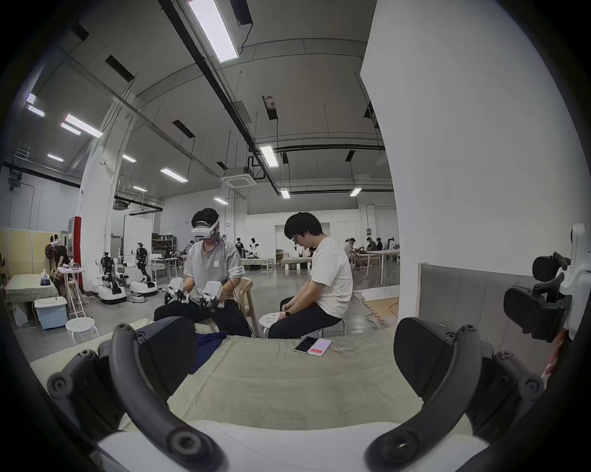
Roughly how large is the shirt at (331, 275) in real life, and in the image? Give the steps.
Actual size ≈ 53.6 cm
Opposite edges: (324, 238), (339, 318)
Size in pixels = √((339 - 324)² + (318 - 238)²) = 81 px
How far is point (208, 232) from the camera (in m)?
1.16
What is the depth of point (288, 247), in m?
8.75
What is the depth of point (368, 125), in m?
5.23
